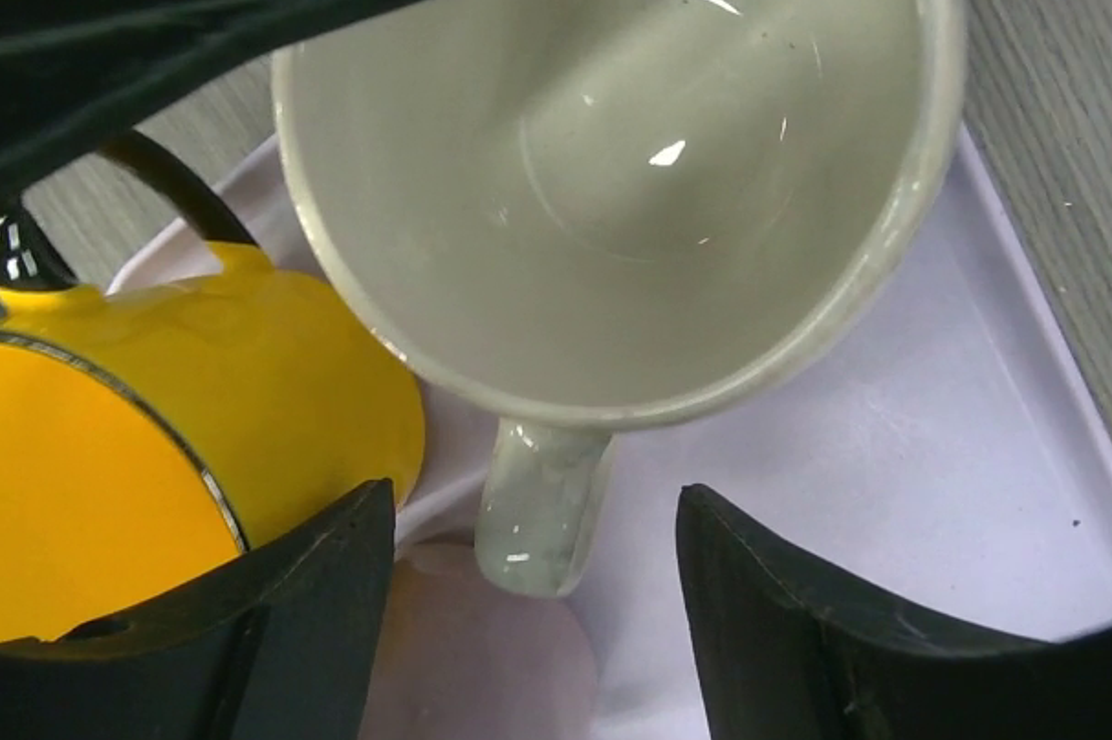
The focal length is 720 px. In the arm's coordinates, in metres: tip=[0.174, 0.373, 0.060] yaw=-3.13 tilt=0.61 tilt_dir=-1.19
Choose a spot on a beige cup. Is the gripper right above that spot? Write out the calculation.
Beige cup: at (609, 191)
Where the gripper would land: (532, 495)
Gap right in the picture ~ 0.008 m
Gap up in the picture ~ 0.060 m
Picture right, in the arm's axes = (cos(yaw), sin(yaw)) = (cos(-3.13), sin(-3.13)) = (-1.000, -0.012)
Picture up, in the arm's axes = (-sin(yaw), cos(yaw)) = (0.012, -1.000)
Move = gap right * picture right + gap up * picture up = 0.008 * (-1.000, -0.012) + 0.060 * (0.012, -1.000) = (-0.007, -0.060) m
Goal = tip + move = (0.174, 0.373) + (-0.007, -0.060) = (0.167, 0.313) m
Length of the move = sqrt((-0.007)**2 + (-0.060)**2) = 0.060 m
Lined up (within 0.02 m)? 0.060 >= 0.02, so no
